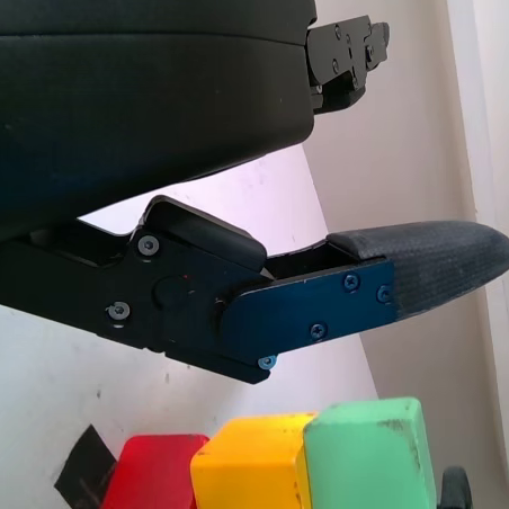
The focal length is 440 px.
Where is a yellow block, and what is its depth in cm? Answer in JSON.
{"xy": [250, 466], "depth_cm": 17.5}
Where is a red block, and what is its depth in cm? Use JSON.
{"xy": [150, 480], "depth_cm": 19.6}
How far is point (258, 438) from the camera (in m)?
0.197
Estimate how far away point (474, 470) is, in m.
0.749
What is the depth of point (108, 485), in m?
0.201
